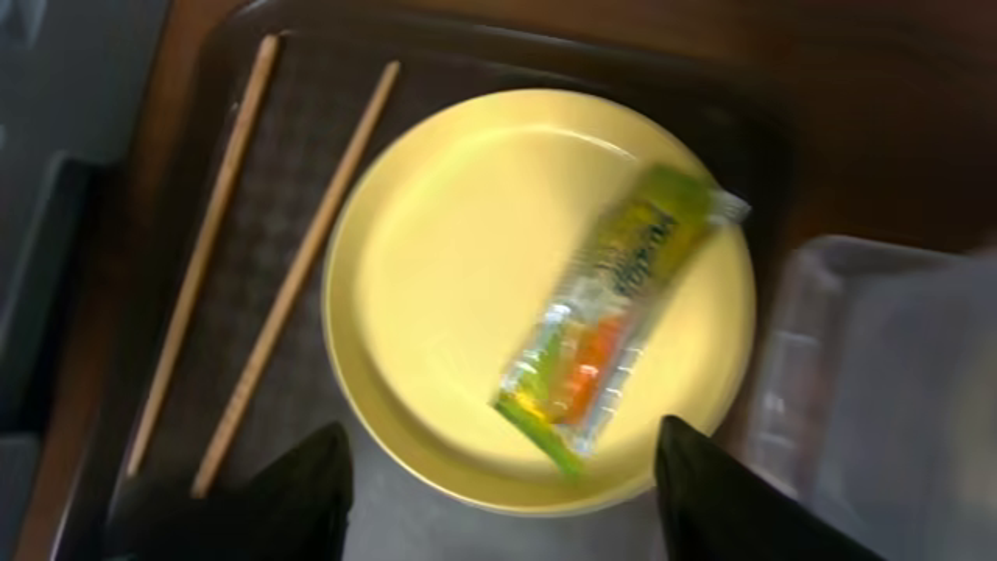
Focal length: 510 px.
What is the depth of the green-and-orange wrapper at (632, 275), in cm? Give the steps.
True size: about 13.7 cm
Edge pixels: (528, 436), (698, 176)
Size in pixels = sqrt((698 - 528)^2 + (436 - 176)^2) = 311 px
Depth = focal length * true size / size in pixels = 510 * 13.7 / 311 = 22.5 cm
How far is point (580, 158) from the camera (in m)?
0.24
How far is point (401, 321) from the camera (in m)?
0.25
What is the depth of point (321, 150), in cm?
26.4
